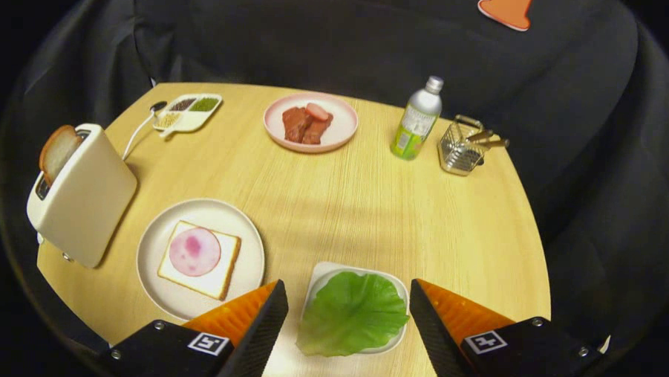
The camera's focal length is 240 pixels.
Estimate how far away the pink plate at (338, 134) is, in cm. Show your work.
Physical size ~ 20.6 cm
Edges: (264, 122), (357, 122)
Apparent size = 357 - 264 = 93 px
Distance from the camera = focal length * physical size / apparent size = 240 * 20.6 / 93 = 53.2 cm
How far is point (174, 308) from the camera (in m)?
0.22
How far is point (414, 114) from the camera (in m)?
0.41
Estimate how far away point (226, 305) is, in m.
0.10
